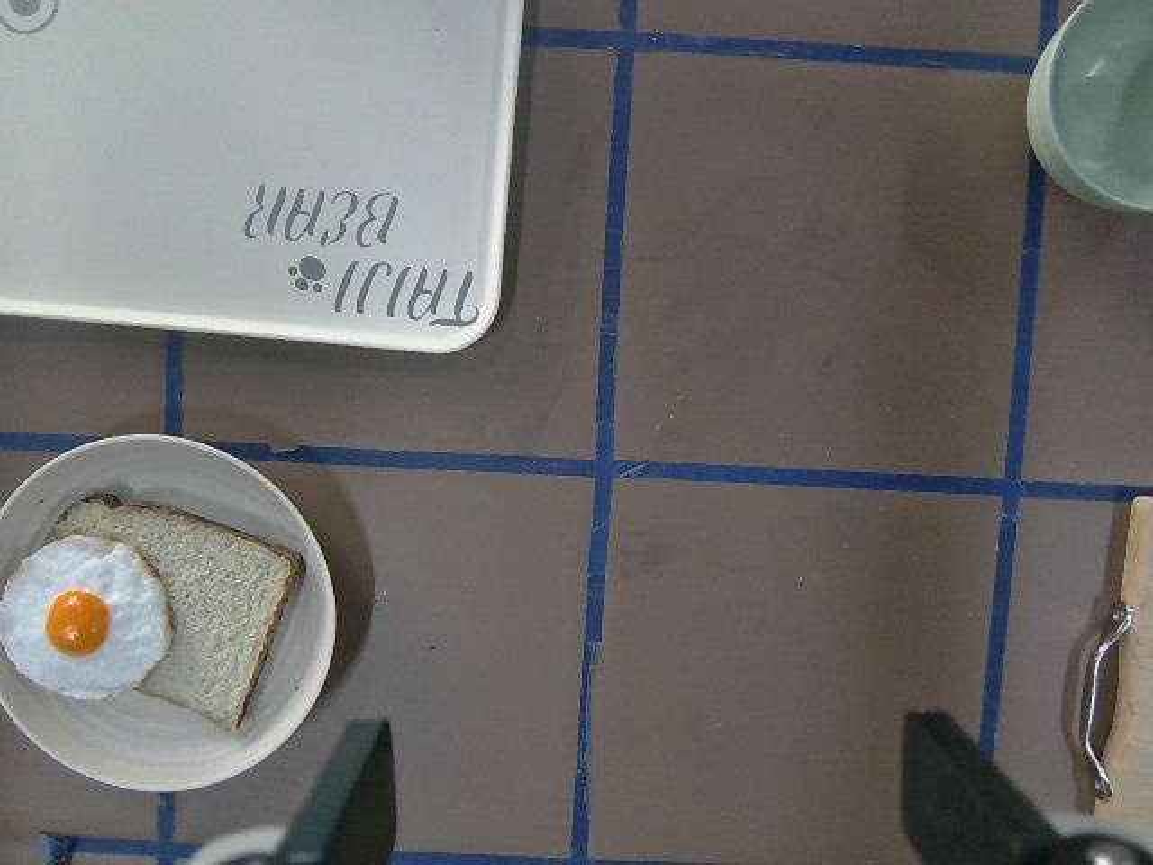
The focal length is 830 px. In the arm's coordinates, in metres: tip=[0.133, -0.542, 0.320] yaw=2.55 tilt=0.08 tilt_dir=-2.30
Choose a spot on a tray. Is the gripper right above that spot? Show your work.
Tray: pixel (281, 170)
Going straight down, the gripper lands at: (597, 525)
Error right in the image ≈ -0.174 m
Error up in the image ≈ 0.203 m
Image right, in the arm's axes = (cos(yaw), sin(yaw)) = (cos(2.55), sin(2.55)) = (-0.830, 0.558)
Image up, in the arm's axes = (-sin(yaw), cos(yaw)) = (-0.558, -0.830)
Move = error right · image right + error up · image up = -0.174 · (-0.830, 0.558) + 0.203 · (-0.558, -0.830) = (0.031, -0.266) m
Target = tip + move = (0.133, -0.542) + (0.031, -0.266) = (0.164, -0.808) m
Distance to move = √(0.031² + (-0.266)²) = 0.268 m
Lined up (within 0.02 m)? 0.268 ≥ 0.02, so no
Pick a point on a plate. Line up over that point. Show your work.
Plate: pixel (130, 739)
Going straight down, the gripper lands at: (597, 525)
Error right in the image ≈ -0.270 m
Error up in the image ≈ -0.118 m
Image right, in the arm's axes = (cos(yaw), sin(yaw)) = (cos(2.55), sin(2.55)) = (-0.830, 0.558)
Image up, in the arm's axes = (-sin(yaw), cos(yaw)) = (-0.558, -0.830)
Move = error right · image right + error up · image up = -0.270 · (-0.830, 0.558) + (-0.118) · (-0.558, -0.830) = (0.290, -0.053) m
Target = tip + move = (0.133, -0.542) + (0.290, -0.053) = (0.423, -0.595) m
Distance to move = √(0.290² + (-0.053)²) = 0.295 m
Already lined up (within 0.02 m)? 0.295 ≥ 0.02, so no
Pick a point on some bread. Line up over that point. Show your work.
Bread: pixel (229, 581)
Going straight down, the gripper lands at: (597, 525)
Error right in the image ≈ -0.204 m
Error up in the image ≈ -0.024 m
Image right, in the arm's axes = (cos(yaw), sin(yaw)) = (cos(2.55), sin(2.55)) = (-0.830, 0.558)
Image up, in the arm's axes = (-sin(yaw), cos(yaw)) = (-0.558, -0.830)
Move = error right · image right + error up · image up = -0.204 · (-0.830, 0.558) + (-0.024) · (-0.558, -0.830) = (0.183, -0.094) m
Target = tip + move = (0.133, -0.542) + (0.183, -0.094) = (0.316, -0.636) m
Distance to move = √(0.183² + (-0.094)²) = 0.206 m
Already lined up (within 0.02 m)? 0.206 ≥ 0.02, so no
